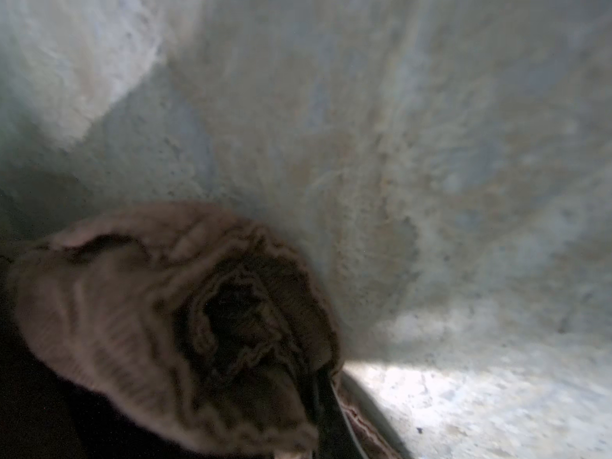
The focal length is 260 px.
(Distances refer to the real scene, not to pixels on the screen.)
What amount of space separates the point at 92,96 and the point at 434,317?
0.322 ft

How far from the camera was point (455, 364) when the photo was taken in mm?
71

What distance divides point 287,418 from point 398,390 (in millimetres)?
42

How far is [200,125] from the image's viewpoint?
5.6 centimetres

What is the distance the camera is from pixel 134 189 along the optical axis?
0.255 feet

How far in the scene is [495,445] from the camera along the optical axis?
3.41 inches

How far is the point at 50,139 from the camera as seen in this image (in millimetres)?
78

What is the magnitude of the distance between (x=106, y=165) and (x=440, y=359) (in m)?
0.109

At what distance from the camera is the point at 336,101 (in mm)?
44

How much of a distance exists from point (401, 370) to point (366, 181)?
0.196 ft

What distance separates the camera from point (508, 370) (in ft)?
0.217

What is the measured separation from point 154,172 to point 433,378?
9.6 centimetres

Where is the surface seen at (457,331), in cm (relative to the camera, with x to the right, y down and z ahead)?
(3.6, 2.3, 6.4)

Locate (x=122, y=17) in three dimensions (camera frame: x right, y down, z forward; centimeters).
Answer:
(-3.6, -3.8, 4.8)

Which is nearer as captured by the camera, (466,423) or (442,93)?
(442,93)

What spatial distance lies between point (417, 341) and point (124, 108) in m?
0.093

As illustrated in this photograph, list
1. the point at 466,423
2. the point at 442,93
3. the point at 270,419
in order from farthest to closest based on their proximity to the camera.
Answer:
the point at 466,423 → the point at 270,419 → the point at 442,93

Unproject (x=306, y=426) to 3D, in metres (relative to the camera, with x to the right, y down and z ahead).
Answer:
(0.000, 0.048, 0.069)

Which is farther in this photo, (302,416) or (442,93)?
(302,416)

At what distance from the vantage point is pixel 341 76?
0.138 ft

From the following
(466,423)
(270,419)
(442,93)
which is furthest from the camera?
(466,423)

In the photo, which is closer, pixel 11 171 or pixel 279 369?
pixel 279 369

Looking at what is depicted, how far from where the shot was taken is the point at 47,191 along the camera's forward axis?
0.325ft
